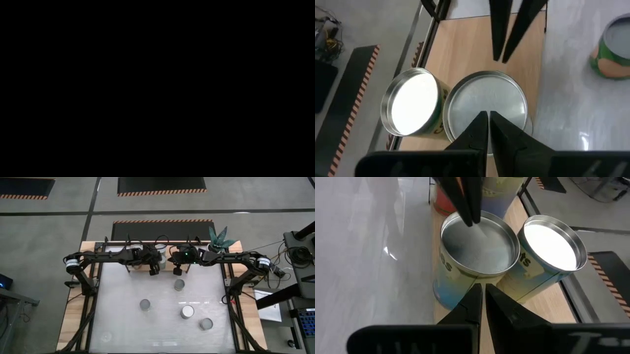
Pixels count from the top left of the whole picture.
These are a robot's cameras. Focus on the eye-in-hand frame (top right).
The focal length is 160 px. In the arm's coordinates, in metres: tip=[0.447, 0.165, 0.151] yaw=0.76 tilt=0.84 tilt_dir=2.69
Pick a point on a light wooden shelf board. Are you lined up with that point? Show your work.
Light wooden shelf board: at (463, 45)
Spot straight below the gripper: (517, 140)
Offset right in the picture ~ -0.068 m
Offset up in the picture ~ 0.157 m
Picture right, in the arm's axes = (cos(yaw), sin(yaw)) = (cos(0.76), sin(0.76)) = (0.725, 0.689)
Picture up, in the arm's axes = (-sin(yaw), cos(yaw)) = (-0.689, 0.725)
Move = offset right * picture right + offset up * picture up = -0.068 * (0.725, 0.689) + 0.157 * (-0.689, 0.725) = (-0.157, 0.067) m
New position = tip + move = (0.447, 0.165) + (-0.157, 0.067) = (0.290, 0.232) m
Length of the move = sqrt((-0.157)**2 + 0.067**2) = 0.171 m
Lined up (within 0.02 m)? 0.171 >= 0.02, so no
